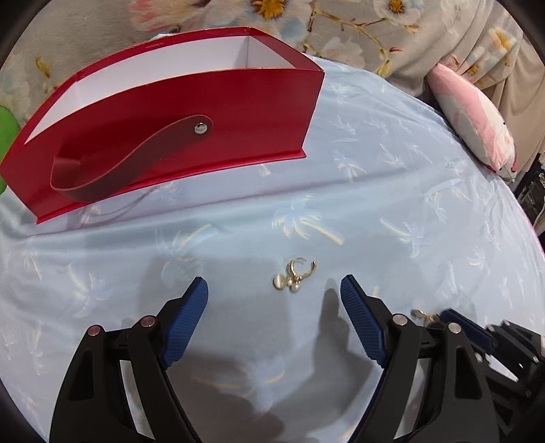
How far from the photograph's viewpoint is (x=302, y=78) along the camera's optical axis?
0.420 ft

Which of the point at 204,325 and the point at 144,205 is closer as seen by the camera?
the point at 204,325

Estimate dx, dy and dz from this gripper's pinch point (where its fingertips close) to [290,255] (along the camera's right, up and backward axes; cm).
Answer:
(1.2, 1.2, -0.8)

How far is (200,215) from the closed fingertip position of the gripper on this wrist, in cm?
6.6

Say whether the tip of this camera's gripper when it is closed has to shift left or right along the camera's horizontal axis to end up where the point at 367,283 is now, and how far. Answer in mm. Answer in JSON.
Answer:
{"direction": "right", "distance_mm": 66}

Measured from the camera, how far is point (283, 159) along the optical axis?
0.198 meters

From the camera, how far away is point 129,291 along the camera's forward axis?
0.109 m

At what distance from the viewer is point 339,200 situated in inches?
6.70

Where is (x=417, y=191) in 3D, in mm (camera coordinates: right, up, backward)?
(167, 34, -199)

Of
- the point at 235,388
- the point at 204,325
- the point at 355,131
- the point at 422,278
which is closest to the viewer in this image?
the point at 235,388

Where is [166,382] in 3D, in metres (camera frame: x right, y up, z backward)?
(-0.032, -0.049, -0.044)

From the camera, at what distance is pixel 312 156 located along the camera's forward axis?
20.7cm

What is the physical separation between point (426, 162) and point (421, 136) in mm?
104

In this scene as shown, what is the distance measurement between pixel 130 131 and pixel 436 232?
0.939 ft

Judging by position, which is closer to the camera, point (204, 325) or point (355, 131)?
point (204, 325)

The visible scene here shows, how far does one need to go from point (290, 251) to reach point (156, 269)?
91 millimetres

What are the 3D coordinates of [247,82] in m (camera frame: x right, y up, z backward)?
(-0.017, 0.095, -0.120)

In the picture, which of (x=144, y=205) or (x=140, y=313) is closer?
(x=140, y=313)

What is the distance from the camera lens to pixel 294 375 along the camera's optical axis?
9.3 cm

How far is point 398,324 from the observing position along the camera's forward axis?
6.6cm

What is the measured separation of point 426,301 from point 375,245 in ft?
0.212

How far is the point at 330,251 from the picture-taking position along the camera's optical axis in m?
0.144

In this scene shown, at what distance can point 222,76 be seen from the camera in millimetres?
111

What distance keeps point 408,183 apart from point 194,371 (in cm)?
26.5

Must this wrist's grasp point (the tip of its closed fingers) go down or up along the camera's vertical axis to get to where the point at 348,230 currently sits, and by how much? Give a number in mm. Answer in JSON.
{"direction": "up", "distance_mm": 27}

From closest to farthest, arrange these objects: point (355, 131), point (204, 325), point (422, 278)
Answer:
point (204, 325) < point (422, 278) < point (355, 131)

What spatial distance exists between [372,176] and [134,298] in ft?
0.771
